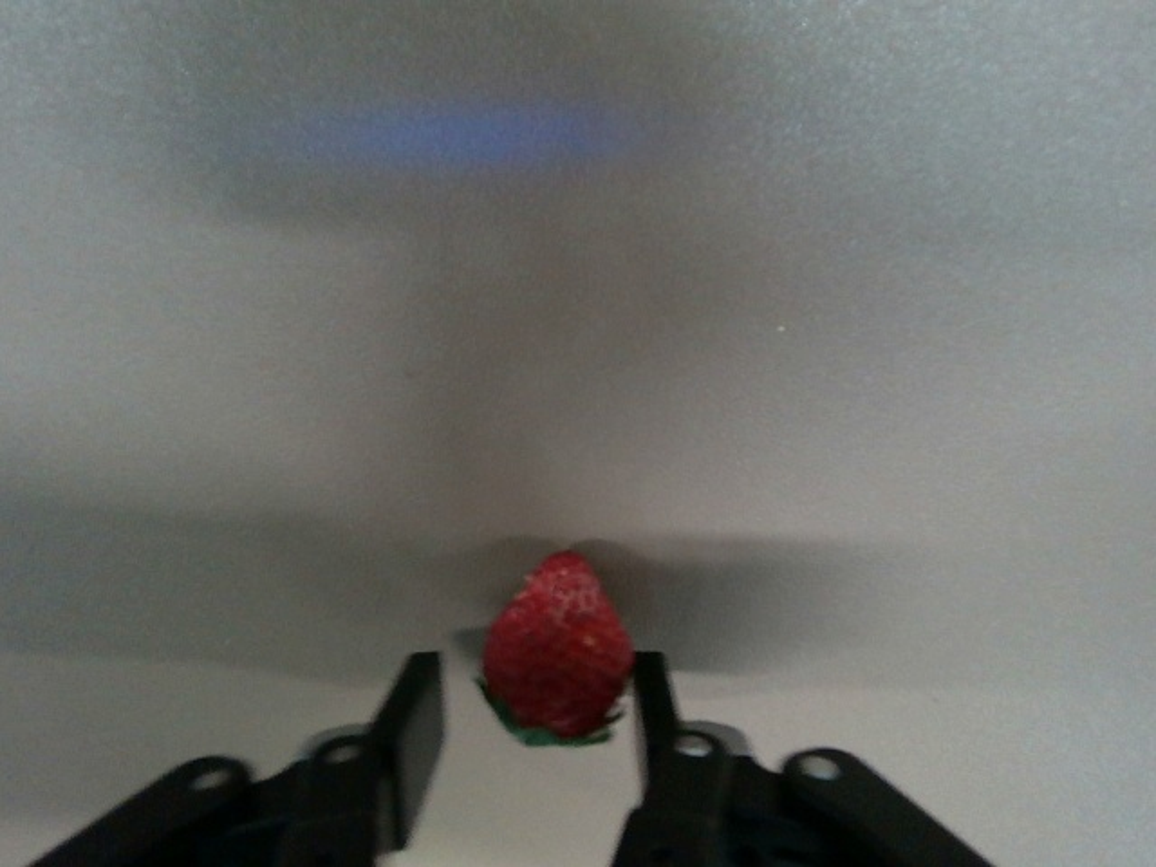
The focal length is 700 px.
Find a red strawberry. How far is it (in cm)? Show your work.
Pixel: (560, 654)
Edge pixels: (508, 709), (611, 605)
Apparent size = √((611 - 508)² + (709 - 605)²) = 146 px
Actual size ≈ 3.0 cm
Distance from the camera = focal length · actual size / apparent size = 700 · 3.0 / 146 = 14.4 cm
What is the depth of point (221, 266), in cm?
12.5
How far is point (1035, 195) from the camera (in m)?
0.116
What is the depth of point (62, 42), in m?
0.109
